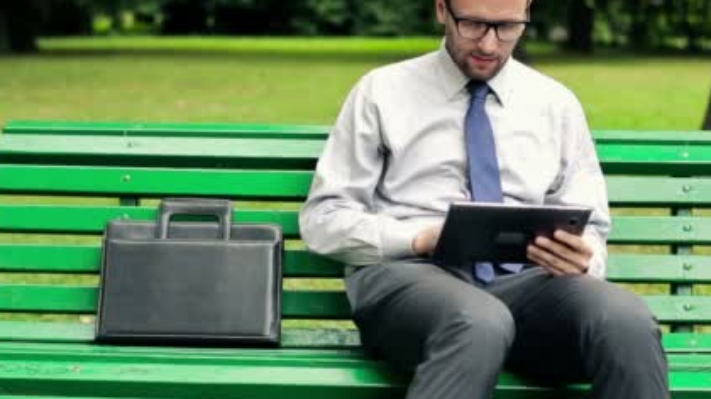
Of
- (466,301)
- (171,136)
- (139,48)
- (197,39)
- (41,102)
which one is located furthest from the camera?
(197,39)

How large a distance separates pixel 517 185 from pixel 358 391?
0.80 meters

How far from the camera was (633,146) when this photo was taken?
4.48 meters

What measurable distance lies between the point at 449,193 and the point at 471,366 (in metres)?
0.79

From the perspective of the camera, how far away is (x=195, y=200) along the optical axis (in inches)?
165

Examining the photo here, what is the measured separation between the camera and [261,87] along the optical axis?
20.4 metres

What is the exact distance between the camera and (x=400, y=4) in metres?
54.3

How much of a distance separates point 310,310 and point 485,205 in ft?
2.85

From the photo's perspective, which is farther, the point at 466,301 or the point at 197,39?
the point at 197,39

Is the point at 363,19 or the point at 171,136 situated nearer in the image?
the point at 171,136

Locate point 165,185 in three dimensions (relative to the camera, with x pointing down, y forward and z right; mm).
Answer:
(-39, 4313, -517)

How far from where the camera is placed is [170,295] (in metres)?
3.97

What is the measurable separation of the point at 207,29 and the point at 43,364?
2189 inches

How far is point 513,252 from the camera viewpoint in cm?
370

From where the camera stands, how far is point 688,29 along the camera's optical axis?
141 feet

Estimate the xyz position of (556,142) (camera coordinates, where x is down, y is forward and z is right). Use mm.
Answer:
(-147, 4105, 521)

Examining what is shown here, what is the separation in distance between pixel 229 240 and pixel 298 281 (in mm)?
3465

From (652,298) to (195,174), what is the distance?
1293 mm

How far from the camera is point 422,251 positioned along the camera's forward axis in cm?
386

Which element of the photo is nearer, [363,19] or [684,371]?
[684,371]

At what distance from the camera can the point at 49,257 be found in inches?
167

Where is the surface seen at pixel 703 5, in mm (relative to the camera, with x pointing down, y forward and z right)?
(-5261, 42756, 9442)

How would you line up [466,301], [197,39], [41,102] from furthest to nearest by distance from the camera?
[197,39] > [41,102] > [466,301]
